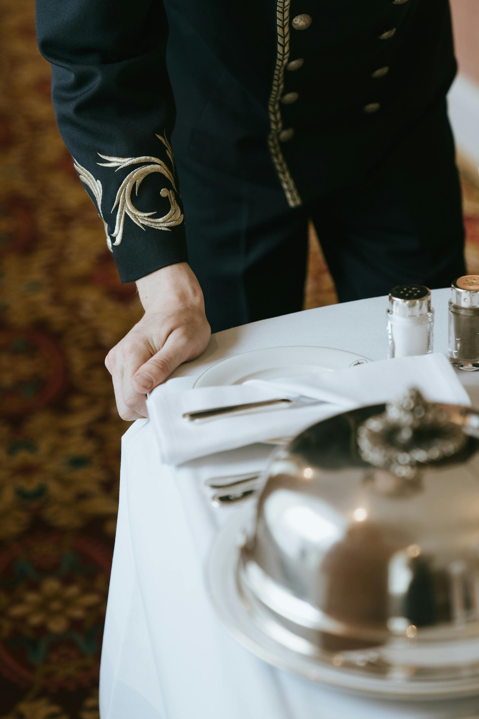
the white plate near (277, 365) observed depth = 123.8 cm.
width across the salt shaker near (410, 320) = 5.1 cm.
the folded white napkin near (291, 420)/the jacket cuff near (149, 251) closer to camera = The folded white napkin.
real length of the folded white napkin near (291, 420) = 32.0 cm.
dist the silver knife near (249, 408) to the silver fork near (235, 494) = 12.3 cm.
